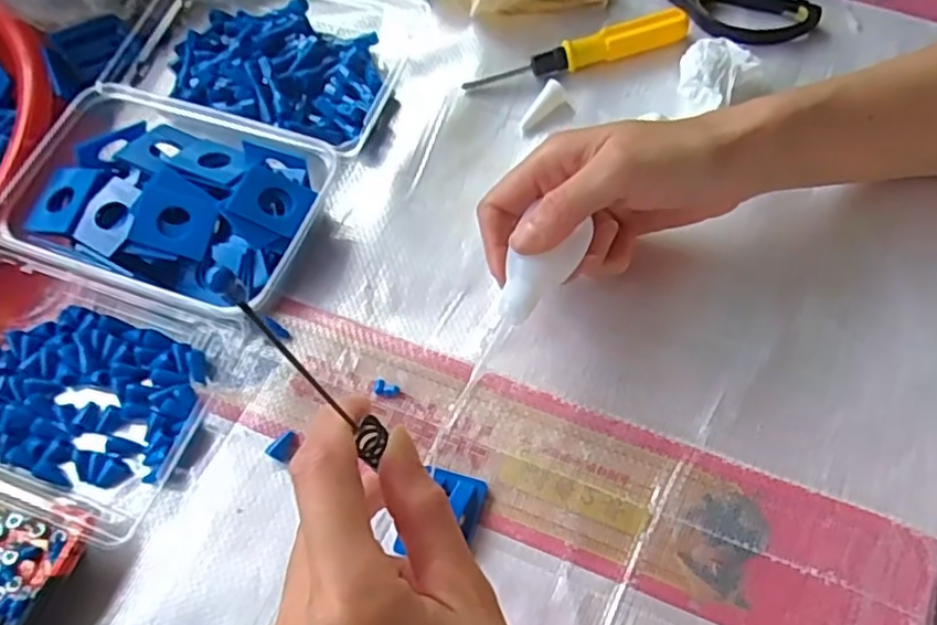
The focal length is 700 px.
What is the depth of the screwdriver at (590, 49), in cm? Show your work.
Edges: (462, 91), (689, 19)
Physical size parallel to the image plane ≈ 14.7 cm
Apparent size = √((689 − 462)² + (91 − 19)²) = 238 px
Distance = focal length × physical size / apparent size = 700 × 14.7 / 238 = 43.2 cm
